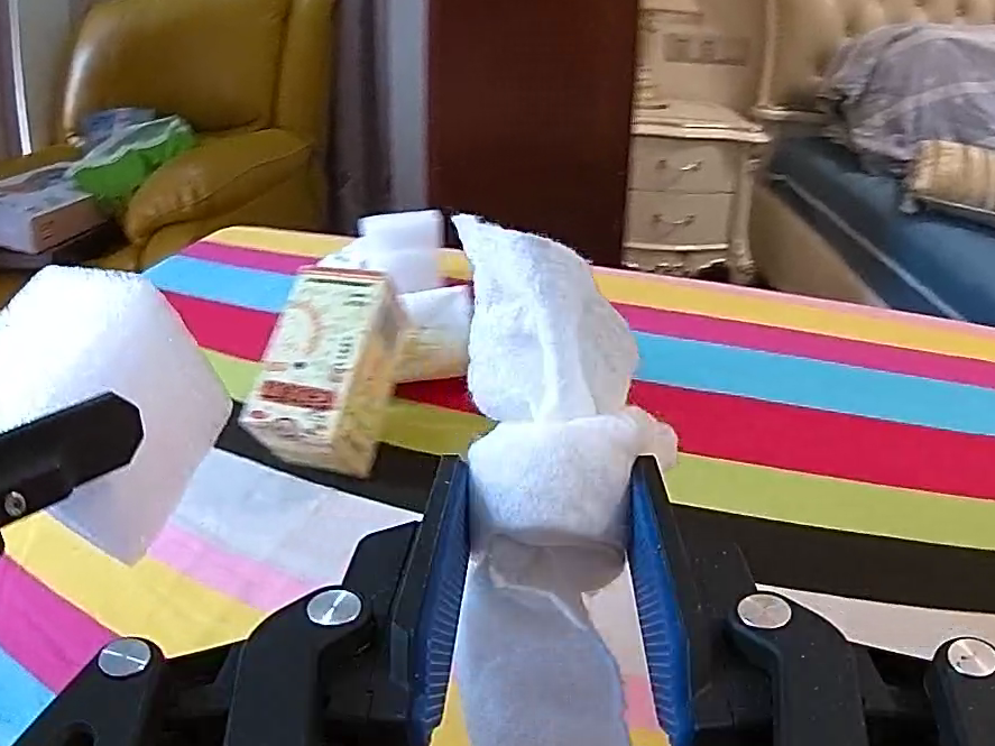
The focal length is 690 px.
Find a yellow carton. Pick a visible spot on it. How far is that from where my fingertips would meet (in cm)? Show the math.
Where the fingertips would meet: pixel (551, 500), depth ≈ 12.9 cm
Yellow carton: pixel (318, 402), depth ≈ 31.2 cm
Forward = object depth - fingertip depth = 31.2 - 12.9 = 18.3 cm
Right of the fingertips ≈ -10.8 cm
Down from the fingertips ≈ 0.7 cm
Distance = sqrt(forward^2 + right^2 + down^2) = sqrt(18.3^2 + (-10.8)^2 + 0.7^2) = 21.3 cm
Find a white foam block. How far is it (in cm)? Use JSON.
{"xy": [88, 331], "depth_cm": 13.6}
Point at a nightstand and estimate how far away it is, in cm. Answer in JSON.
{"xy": [698, 154], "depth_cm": 167.7}
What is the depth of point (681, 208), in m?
1.729
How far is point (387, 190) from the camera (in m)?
1.903
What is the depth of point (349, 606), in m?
0.078
